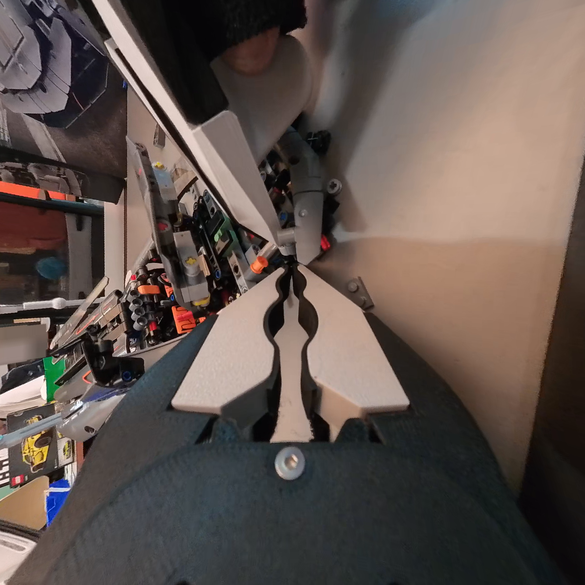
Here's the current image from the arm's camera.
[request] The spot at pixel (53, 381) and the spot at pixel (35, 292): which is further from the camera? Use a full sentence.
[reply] Between the spot at pixel (53, 381) and the spot at pixel (35, 292), the greater distance from the camera belongs to the spot at pixel (53, 381).
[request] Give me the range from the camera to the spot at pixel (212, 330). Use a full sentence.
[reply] The distance between the lens and the spot at pixel (212, 330) is 87 mm.
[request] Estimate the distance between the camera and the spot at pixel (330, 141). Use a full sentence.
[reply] From the lens, the spot at pixel (330, 141) is about 135 mm away.
